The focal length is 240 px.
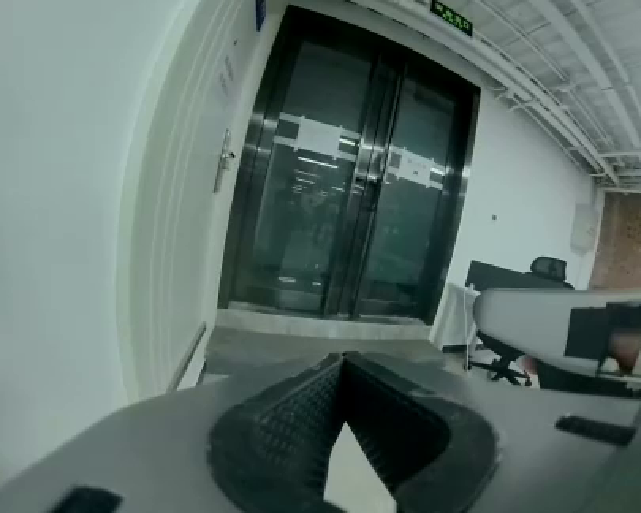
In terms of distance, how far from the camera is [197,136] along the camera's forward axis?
76.8 centimetres

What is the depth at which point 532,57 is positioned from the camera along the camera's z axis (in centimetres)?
114.5

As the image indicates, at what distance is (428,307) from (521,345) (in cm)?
228.0

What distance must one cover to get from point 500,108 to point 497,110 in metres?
0.062

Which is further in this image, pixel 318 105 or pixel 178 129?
pixel 318 105

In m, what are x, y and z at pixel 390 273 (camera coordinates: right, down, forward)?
(0.603, 0.150, 2.017)

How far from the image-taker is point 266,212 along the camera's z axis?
5.710 ft

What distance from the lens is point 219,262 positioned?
153.4 cm

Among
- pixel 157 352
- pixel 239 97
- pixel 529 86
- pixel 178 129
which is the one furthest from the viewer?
pixel 529 86

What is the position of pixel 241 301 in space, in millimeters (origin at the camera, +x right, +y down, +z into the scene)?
(-622, 357, 1841)

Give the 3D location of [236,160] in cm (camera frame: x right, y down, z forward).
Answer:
(-51.6, -57.3, 135.0)

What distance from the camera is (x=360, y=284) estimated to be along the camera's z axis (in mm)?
1955

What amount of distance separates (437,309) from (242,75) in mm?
2360

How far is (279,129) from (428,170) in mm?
1310

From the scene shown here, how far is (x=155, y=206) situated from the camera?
61.0 cm

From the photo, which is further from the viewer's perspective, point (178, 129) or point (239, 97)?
point (239, 97)

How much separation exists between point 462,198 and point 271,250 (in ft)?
5.644

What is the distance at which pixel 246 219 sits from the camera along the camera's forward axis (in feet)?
5.625

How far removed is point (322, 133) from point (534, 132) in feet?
8.070

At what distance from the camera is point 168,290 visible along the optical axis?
2.659 feet

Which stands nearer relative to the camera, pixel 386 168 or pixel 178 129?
pixel 178 129

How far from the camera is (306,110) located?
162.5 cm

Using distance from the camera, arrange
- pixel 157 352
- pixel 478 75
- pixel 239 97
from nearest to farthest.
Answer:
pixel 157 352, pixel 239 97, pixel 478 75
